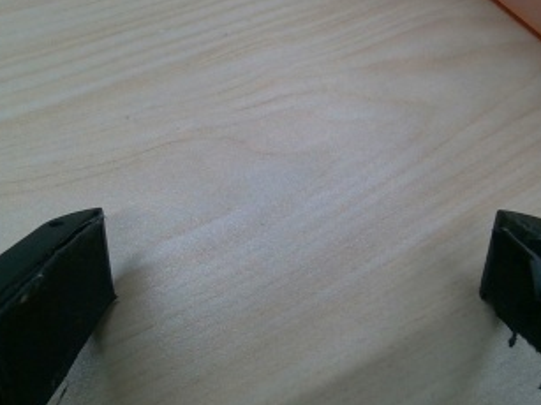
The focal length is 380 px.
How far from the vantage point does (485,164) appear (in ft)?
0.404

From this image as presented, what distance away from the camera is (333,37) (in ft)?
0.486

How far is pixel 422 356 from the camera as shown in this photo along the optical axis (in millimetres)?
94

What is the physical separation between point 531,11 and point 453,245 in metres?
0.110

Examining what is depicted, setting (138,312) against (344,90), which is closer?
(138,312)

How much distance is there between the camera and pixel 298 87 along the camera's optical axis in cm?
13.6

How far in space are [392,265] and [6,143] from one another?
0.122m

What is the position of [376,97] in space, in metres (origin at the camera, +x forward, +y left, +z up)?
(0.135, -0.037, 0.037)

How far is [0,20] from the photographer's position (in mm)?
140

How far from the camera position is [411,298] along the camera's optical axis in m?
0.101

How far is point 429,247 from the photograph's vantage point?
0.356 ft

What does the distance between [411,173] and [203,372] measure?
8.4 centimetres

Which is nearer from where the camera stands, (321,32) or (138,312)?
(138,312)

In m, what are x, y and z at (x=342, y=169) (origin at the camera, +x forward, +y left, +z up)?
(0.121, -0.023, 0.010)

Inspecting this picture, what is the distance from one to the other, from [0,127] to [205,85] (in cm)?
6.7

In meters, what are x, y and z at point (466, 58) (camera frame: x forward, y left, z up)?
(0.146, -0.074, 0.054)

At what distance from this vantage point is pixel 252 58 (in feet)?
0.461

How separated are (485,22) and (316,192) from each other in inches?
4.33

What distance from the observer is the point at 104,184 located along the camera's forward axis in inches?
4.47

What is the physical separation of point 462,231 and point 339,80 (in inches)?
2.62
